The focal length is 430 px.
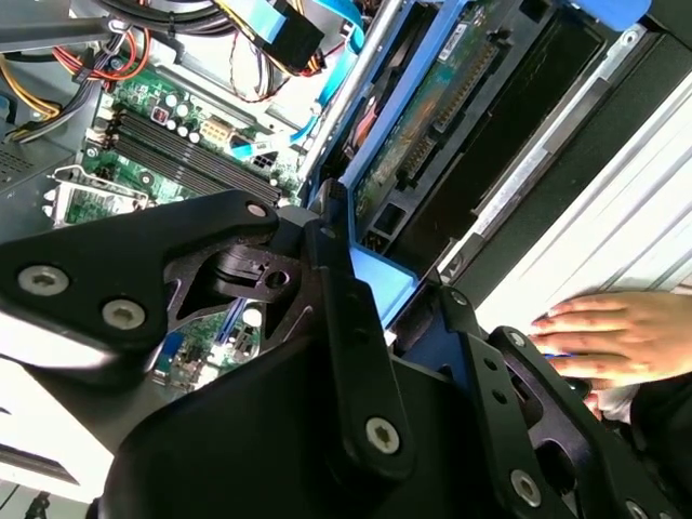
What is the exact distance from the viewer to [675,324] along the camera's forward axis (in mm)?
363

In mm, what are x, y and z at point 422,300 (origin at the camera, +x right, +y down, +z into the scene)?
(24, 13, 132)

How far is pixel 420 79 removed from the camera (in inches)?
5.47

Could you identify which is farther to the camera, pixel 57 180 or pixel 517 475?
pixel 57 180

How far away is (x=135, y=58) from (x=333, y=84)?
152mm

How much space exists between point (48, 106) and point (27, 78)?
2.42 inches

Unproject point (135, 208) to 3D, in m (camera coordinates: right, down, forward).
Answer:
(-0.172, -0.041, 0.351)

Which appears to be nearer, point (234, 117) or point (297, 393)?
point (297, 393)

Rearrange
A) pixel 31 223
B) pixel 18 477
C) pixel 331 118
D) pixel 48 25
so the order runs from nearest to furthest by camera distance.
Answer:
1. pixel 331 118
2. pixel 48 25
3. pixel 18 477
4. pixel 31 223

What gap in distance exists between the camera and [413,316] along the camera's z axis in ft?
0.429

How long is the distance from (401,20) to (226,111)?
188 mm

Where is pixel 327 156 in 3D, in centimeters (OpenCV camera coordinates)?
(-0.8, -4.6, 19.4)

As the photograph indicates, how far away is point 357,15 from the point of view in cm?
20.6

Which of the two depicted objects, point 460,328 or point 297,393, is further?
point 460,328

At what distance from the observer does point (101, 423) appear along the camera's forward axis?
0.063 meters

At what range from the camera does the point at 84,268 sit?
6.9 centimetres

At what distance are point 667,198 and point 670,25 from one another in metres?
0.269

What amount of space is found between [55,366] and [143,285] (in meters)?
0.017

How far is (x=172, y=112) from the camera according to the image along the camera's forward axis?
313mm

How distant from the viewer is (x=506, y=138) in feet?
0.414

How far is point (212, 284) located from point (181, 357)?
36.0cm

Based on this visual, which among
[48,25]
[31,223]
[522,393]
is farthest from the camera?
[31,223]

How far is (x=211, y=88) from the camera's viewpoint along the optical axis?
1.030ft
